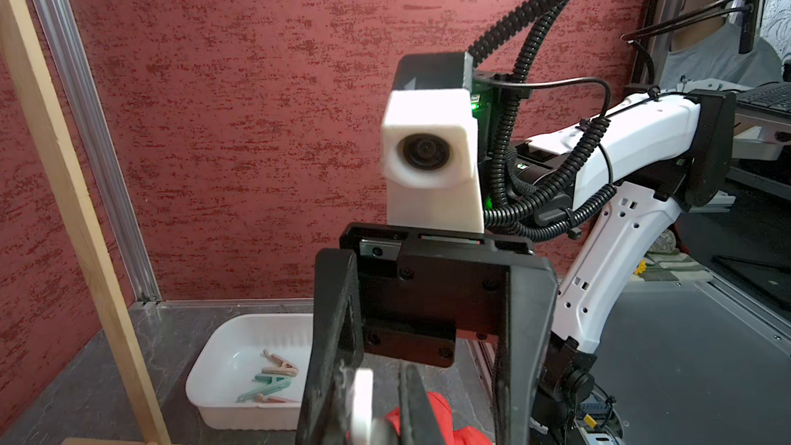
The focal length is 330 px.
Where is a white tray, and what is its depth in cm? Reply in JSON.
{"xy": [231, 361], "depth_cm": 56.3}
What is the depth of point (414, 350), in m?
0.18
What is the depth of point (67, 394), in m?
0.53
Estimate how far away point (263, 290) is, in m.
0.79
